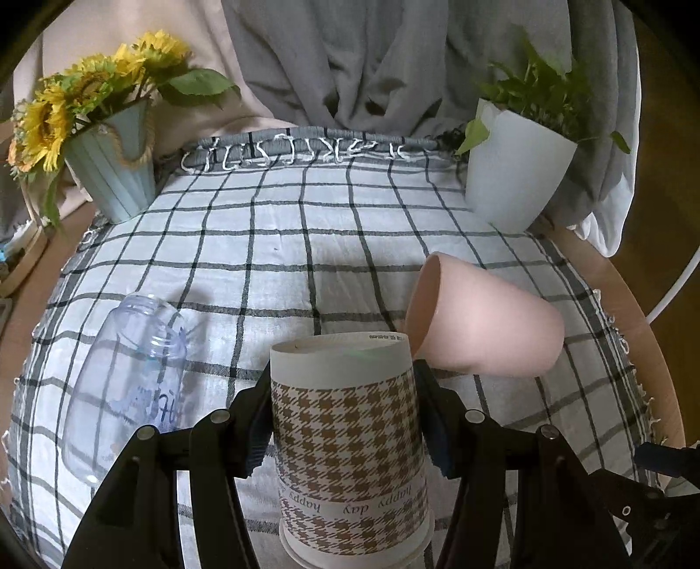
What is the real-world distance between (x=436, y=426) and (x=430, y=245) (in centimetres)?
22.0

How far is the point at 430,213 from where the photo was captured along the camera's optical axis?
1.007 feet

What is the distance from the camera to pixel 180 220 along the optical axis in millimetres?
279

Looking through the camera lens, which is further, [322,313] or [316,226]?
[316,226]

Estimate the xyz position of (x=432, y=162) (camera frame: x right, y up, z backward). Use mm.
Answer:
(142, 223, -389)

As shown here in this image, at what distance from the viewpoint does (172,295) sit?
0.20 m

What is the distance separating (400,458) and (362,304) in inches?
5.79

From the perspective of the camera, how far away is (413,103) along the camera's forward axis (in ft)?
1.02

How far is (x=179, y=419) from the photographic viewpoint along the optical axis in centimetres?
14.1

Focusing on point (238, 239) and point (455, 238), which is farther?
point (455, 238)

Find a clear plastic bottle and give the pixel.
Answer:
(127,376)

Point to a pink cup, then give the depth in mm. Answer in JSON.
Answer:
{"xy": [485, 323], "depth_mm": 133}

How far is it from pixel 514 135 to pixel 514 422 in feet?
0.90

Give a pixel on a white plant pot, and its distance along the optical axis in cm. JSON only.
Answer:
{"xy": [516, 170], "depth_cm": 23.8}

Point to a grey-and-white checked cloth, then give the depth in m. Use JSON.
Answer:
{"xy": [305, 244], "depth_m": 0.256}

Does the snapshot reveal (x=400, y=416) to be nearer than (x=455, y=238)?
Yes

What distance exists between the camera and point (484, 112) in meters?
0.22

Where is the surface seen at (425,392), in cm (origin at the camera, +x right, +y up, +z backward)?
(2.9, -3.5, -9.1)

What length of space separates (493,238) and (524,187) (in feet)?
0.26

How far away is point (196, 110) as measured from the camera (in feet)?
0.98

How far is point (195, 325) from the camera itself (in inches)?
7.38
